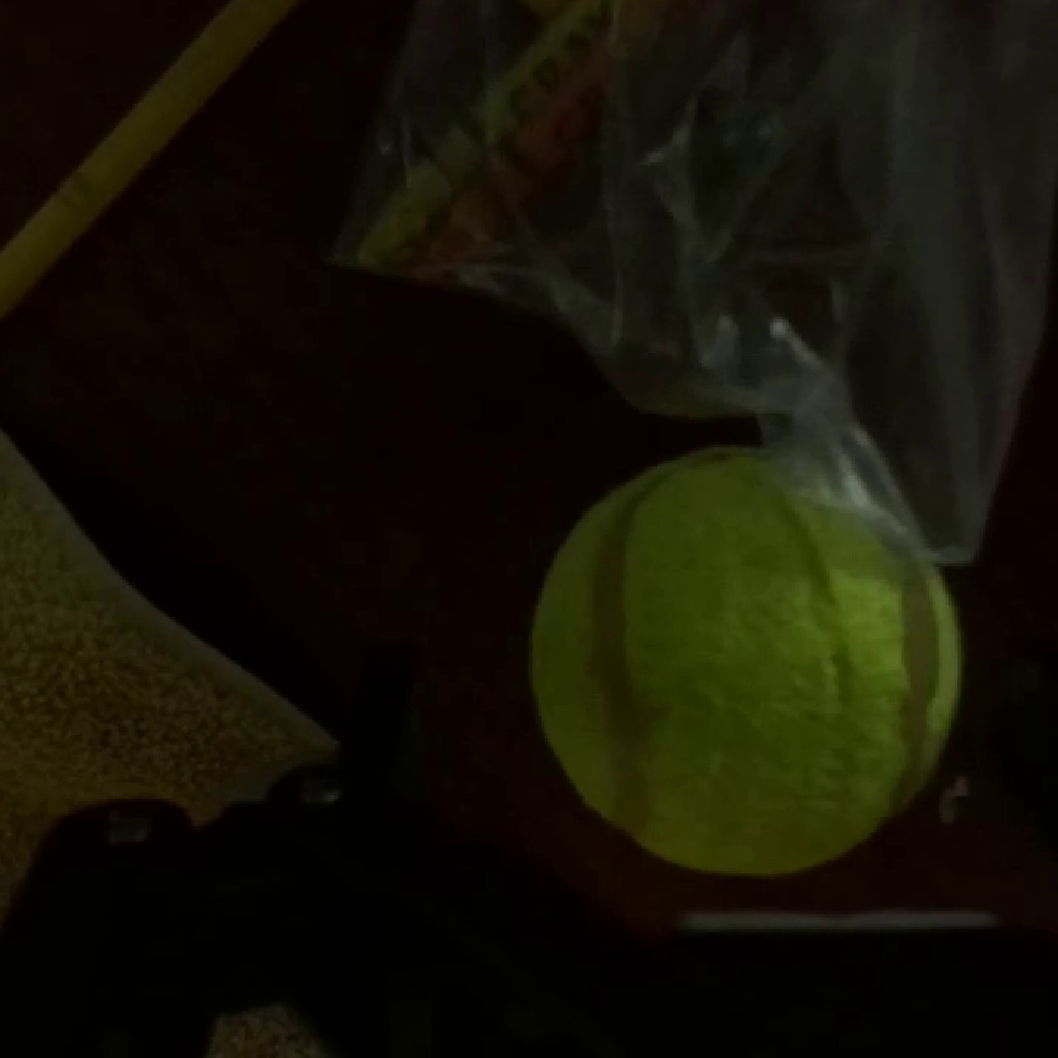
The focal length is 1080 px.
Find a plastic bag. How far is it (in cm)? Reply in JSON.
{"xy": [738, 178], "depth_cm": 12.5}
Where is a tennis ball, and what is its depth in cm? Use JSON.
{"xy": [745, 634], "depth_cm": 13.8}
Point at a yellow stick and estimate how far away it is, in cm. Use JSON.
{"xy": [125, 144], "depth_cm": 16.8}
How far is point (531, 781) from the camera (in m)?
0.209
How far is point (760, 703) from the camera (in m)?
0.138
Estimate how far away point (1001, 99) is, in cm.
11.8
